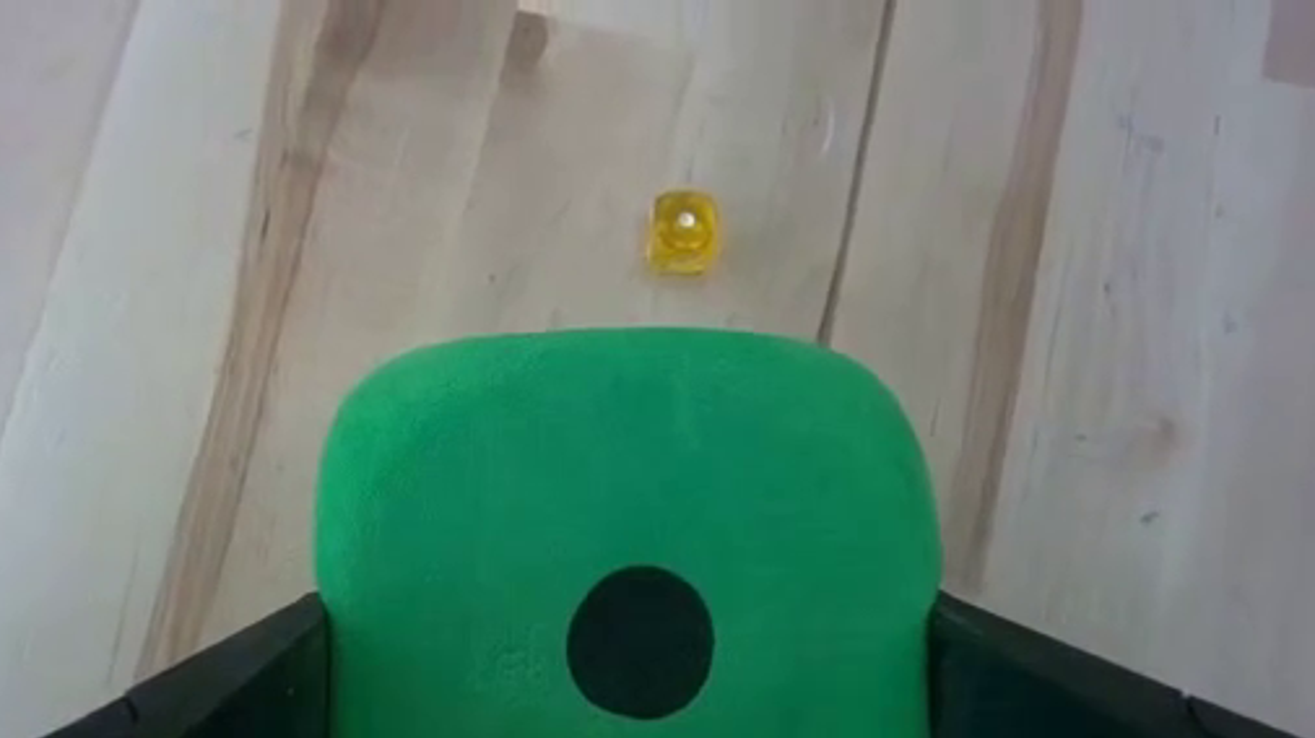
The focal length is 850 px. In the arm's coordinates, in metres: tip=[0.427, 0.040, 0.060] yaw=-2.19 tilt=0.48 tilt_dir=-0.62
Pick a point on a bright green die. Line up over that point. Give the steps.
Bright green die: at (625, 648)
Spot straight below the gripper: (631, 621)
Offset right in the image ≈ -0.002 m
Offset up in the image ≈ -0.003 m
Image right, in the arm's axes = (cos(yaw), sin(yaw)) = (cos(-2.19), sin(-2.19)) = (-0.580, -0.814)
Image up, in the arm's axes = (-sin(yaw), cos(yaw)) = (0.814, -0.580)
Move = offset right × image right + offset up × image up = -0.002 × (-0.580, -0.814) + (-0.003) × (0.814, -0.580) = (-0.001, 0.003) m
Target = tip + move = (0.427, 0.040) + (-0.001, 0.003) = (0.426, 0.043) m
Length of the move = √((-0.001)² + 0.003²) = 0.003 m
Lined up to begin with (within 0.02 m)? 0.003 < 0.02, so yes
